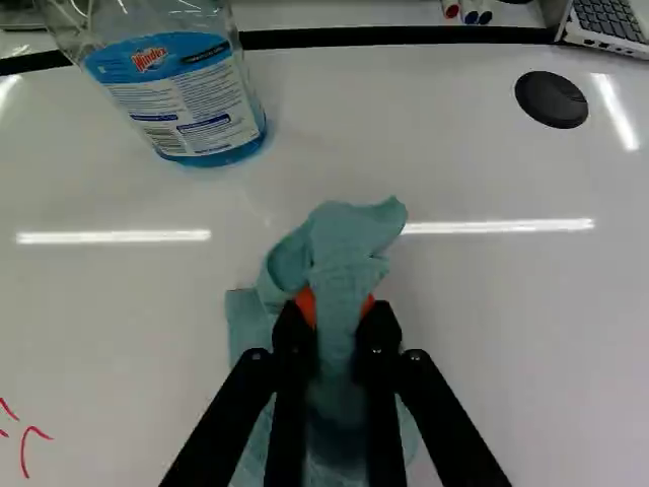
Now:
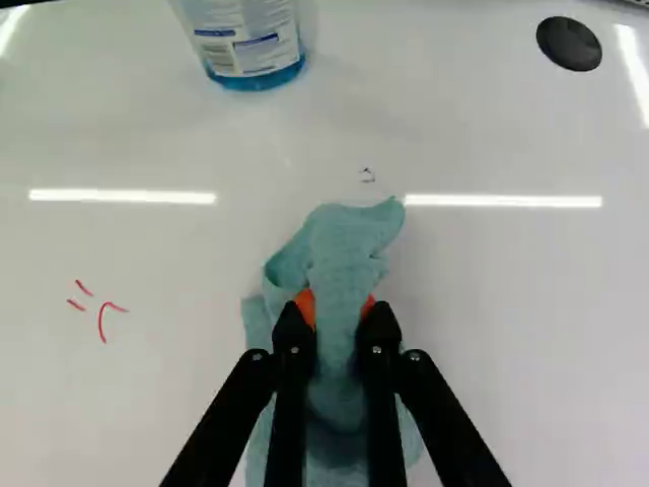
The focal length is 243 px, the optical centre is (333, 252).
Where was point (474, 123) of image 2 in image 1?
[455, 191]
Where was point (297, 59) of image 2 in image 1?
[257, 135]
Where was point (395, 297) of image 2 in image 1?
hidden
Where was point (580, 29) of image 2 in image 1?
[561, 82]
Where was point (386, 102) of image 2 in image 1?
[357, 174]
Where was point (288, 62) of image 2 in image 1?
[247, 139]
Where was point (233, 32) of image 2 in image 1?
[176, 117]
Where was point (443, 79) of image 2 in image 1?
[418, 146]
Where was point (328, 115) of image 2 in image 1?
[293, 190]
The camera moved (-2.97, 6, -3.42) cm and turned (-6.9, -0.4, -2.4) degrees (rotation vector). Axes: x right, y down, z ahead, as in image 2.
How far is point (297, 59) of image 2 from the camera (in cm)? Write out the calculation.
Same point in image 1: (257, 135)
Lens distortion: small
With the camera's turn undone = (257, 135) rotated by (6.9, 0.4, 2.4) degrees = (260, 93)
Shift in x = 260 - 297 = -37 px
Pixels from centre = 260 - 333 = -73 px
Depth = (focal length * move right - pixels from centre * move ahead) / shift = (243 * (-2.97) - (-73) * (-3.42)) / (-37) = (-721.71 - 249.66) / (-37) = -971.37 / (-37) = 26.3 cm
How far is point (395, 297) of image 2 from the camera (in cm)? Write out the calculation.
Same point in image 1: hidden, so can't triangulate
Estimated depth ~ 23.4 cm
